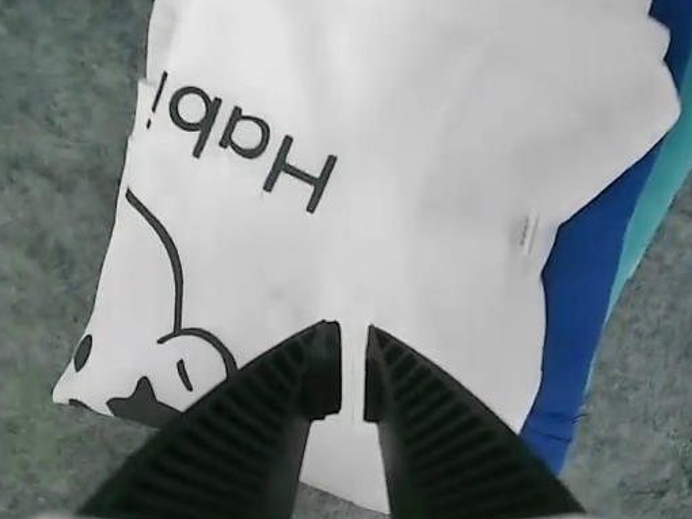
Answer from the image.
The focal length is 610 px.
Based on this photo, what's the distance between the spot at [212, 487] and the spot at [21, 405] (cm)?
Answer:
Around 19.6cm, point to point.
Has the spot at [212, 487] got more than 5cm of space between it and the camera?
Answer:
yes
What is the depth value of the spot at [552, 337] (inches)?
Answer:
Close to 7.1in.
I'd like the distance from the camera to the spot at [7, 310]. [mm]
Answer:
About 237mm.
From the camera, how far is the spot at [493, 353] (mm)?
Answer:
175mm or so.
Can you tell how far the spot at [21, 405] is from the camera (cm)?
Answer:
The depth is 25.0cm.
